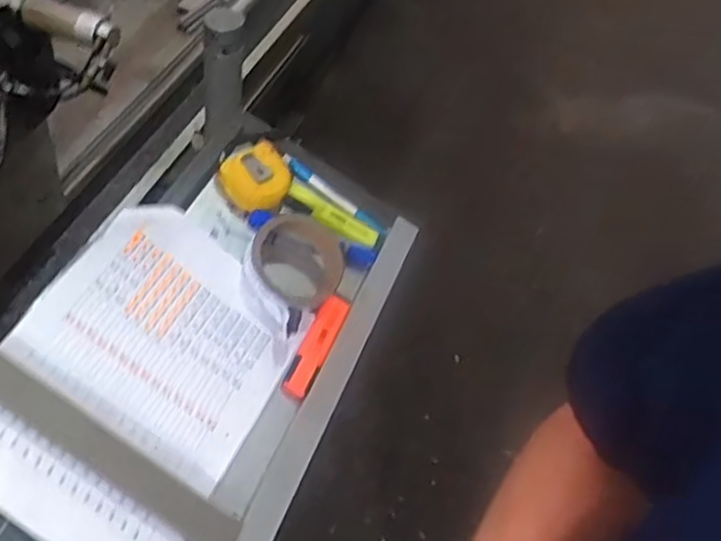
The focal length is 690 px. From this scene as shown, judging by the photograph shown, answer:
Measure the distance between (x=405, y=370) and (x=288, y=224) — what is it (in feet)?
3.548

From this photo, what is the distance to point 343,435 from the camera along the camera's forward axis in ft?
5.177

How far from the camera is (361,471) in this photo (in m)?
1.563

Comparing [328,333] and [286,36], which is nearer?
[328,333]

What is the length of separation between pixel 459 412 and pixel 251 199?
3.752 ft

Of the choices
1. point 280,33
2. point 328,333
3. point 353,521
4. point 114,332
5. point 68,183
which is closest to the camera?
point 114,332

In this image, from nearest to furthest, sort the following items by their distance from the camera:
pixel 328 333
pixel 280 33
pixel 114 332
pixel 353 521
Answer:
pixel 114 332 → pixel 328 333 → pixel 353 521 → pixel 280 33

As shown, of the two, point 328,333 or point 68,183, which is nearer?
point 328,333

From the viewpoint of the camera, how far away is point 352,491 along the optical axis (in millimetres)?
1541

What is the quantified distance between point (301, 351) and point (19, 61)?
0.501 m

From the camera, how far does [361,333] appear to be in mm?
701

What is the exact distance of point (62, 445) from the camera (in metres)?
0.508

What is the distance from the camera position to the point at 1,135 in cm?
79.2

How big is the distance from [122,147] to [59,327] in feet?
3.089

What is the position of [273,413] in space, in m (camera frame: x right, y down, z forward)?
(-0.079, 0.126, 0.612)

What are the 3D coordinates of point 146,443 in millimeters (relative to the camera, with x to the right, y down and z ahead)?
(-175, 142, 547)

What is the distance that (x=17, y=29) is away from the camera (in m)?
0.738

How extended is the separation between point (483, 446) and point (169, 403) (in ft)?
3.975

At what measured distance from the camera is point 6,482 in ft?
1.575

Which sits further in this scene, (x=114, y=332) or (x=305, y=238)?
(x=305, y=238)

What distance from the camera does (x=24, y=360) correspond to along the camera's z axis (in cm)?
51.8

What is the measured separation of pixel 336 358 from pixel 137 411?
20.9 centimetres

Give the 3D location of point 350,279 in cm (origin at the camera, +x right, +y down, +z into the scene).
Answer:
(-1.3, 0.8, 70.8)
